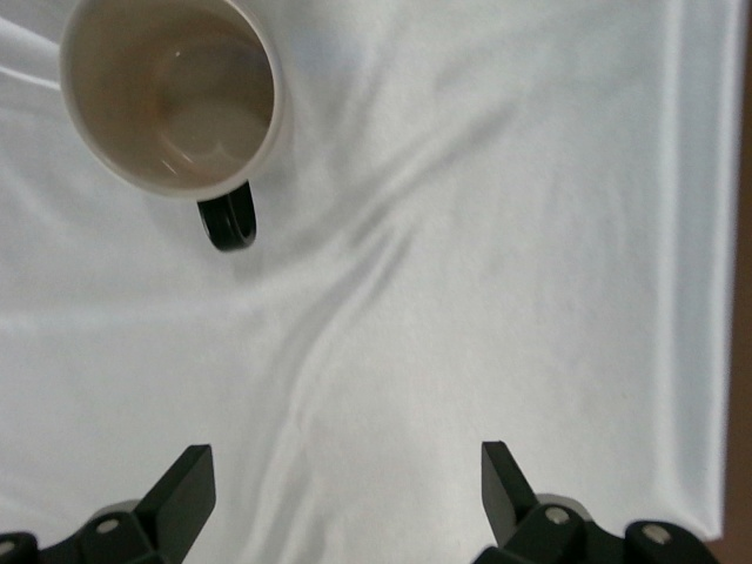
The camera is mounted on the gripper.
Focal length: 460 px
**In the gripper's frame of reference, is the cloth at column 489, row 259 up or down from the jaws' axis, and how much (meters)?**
0.059 m up.

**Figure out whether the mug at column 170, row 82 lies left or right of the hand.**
Left.

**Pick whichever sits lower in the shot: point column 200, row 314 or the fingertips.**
The fingertips.

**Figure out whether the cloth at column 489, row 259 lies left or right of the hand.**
Right.

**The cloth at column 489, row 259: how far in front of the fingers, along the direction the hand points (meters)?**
0.153 m.

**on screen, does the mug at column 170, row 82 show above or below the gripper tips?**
Above.

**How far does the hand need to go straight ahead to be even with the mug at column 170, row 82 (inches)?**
4.6 in.

